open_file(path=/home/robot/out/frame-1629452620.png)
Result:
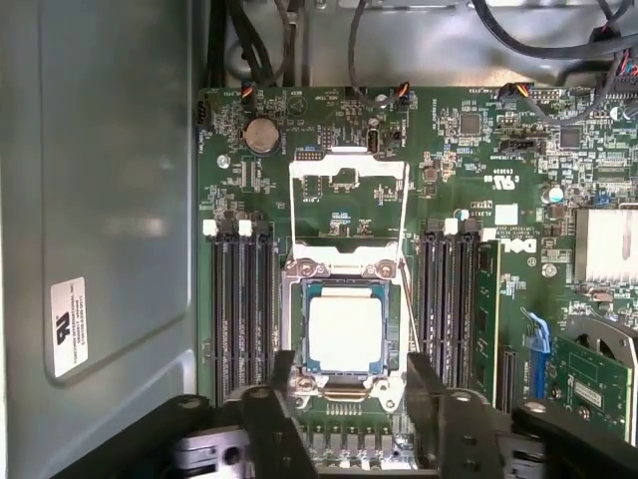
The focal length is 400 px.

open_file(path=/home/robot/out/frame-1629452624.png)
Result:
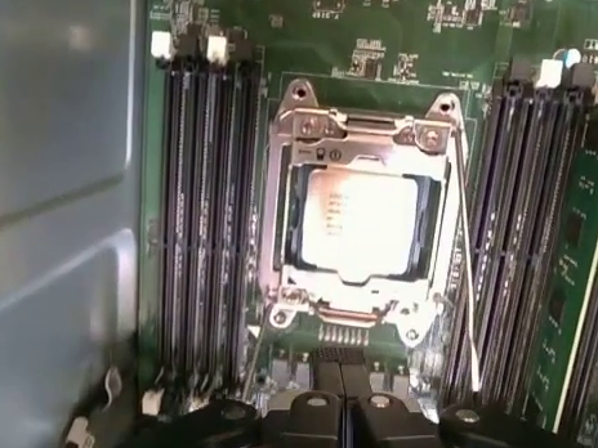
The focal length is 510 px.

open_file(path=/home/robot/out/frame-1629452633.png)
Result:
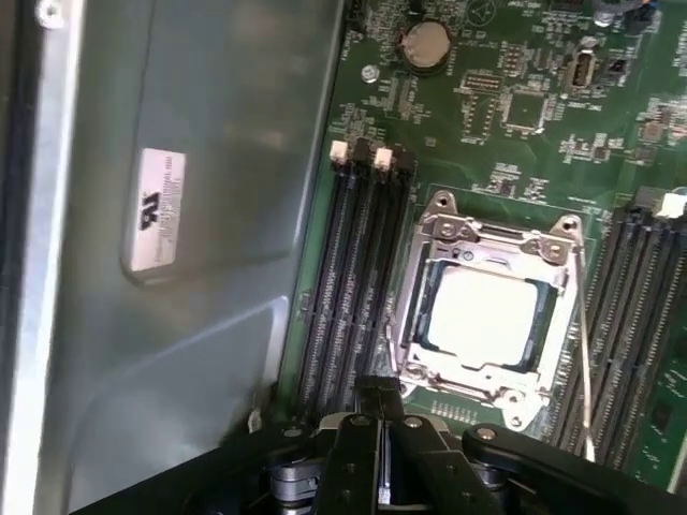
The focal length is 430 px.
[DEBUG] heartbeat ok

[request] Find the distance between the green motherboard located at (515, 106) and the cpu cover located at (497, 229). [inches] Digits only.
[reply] 2.1
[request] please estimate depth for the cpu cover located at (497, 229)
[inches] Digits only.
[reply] 7.3
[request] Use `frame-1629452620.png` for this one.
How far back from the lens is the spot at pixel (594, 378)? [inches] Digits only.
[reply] 7.2
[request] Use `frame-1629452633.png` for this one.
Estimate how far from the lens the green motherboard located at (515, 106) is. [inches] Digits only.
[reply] 7.3
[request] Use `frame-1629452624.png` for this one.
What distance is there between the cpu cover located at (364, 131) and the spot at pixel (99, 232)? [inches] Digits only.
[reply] 4.1
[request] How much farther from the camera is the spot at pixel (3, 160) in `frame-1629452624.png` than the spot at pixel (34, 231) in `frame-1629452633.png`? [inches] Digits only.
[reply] 2.3
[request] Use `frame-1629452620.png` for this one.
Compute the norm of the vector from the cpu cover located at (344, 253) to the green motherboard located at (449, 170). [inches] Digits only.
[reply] 3.1
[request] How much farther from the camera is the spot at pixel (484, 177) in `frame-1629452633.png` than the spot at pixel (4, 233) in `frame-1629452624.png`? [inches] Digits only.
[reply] 2.3
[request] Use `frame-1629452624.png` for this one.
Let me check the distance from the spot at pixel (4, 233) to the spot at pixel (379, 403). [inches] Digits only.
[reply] 4.1
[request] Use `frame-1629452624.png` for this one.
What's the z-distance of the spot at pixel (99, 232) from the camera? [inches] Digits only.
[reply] 7.4
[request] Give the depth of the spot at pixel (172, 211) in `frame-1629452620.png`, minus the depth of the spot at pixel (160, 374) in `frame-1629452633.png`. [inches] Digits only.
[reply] 3.3
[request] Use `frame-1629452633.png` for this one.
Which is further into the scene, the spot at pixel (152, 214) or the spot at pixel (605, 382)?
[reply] spot at pixel (605, 382)
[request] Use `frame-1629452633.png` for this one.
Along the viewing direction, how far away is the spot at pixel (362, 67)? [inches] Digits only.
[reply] 7.8
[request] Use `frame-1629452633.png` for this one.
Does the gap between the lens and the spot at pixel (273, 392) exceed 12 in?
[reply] nope
